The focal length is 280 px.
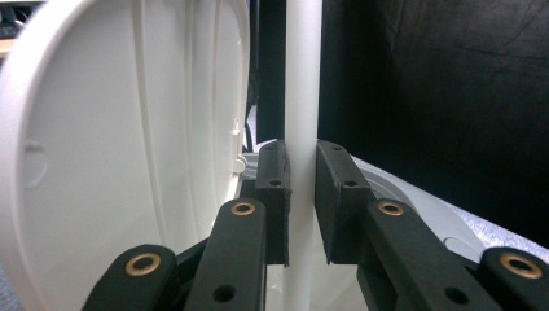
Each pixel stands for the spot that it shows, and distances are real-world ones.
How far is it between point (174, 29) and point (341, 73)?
1.368m

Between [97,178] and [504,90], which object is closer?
[97,178]

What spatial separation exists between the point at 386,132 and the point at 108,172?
1394 millimetres

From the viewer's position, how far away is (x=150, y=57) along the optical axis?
83mm

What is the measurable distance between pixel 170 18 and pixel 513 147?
4.380ft

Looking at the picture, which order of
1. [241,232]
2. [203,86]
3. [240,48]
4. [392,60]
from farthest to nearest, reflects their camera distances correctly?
[392,60] > [240,48] > [203,86] > [241,232]

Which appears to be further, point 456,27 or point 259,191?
point 456,27

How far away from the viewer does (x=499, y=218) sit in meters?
1.179

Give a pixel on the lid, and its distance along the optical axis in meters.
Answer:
[118, 144], 0.075 meters

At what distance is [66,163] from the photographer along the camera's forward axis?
5.6 cm

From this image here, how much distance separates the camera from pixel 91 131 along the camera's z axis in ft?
0.205

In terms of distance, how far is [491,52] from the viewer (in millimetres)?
985

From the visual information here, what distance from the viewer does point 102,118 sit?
0.217 feet

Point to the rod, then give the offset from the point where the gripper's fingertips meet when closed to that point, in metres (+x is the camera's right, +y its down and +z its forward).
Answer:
(304, 78), offset (0.001, -0.035, -0.015)

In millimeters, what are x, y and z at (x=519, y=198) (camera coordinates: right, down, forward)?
(970, 169, 1102)

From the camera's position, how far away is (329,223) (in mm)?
85

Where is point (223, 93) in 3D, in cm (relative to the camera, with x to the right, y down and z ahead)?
(-3.0, -3.7, 16.7)

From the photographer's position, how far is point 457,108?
3.647ft

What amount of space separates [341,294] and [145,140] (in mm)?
262
